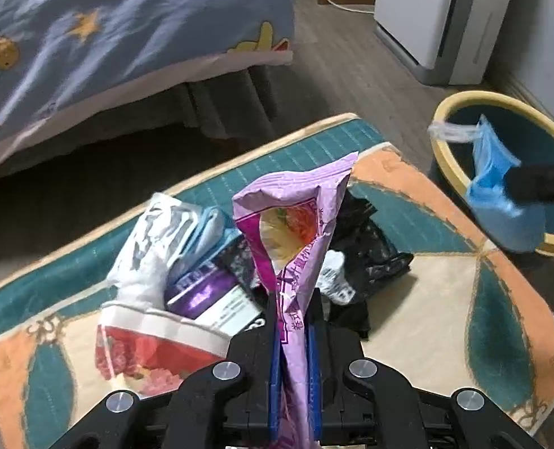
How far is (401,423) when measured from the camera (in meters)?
0.059

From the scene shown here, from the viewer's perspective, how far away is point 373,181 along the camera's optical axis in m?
0.348

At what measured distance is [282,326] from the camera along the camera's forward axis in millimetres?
97

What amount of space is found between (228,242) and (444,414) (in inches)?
9.18

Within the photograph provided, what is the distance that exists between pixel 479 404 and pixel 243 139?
58.7cm

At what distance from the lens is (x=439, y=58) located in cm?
78.4

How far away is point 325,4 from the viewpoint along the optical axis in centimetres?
120.5

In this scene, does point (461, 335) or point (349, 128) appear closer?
point (461, 335)

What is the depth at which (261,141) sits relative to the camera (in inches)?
24.44

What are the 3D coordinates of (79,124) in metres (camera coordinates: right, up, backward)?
(-0.322, 0.159, -0.479)

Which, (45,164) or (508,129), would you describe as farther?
(45,164)

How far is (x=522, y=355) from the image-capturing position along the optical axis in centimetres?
23.4

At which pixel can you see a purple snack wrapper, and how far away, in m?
[296,285], 0.100 m

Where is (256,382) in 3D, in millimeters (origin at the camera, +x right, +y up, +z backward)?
(-5, -39, -78)

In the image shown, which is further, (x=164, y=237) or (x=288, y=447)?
(x=164, y=237)

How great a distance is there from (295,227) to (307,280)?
0.022 meters

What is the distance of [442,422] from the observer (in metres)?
0.064

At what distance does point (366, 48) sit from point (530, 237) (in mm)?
1014
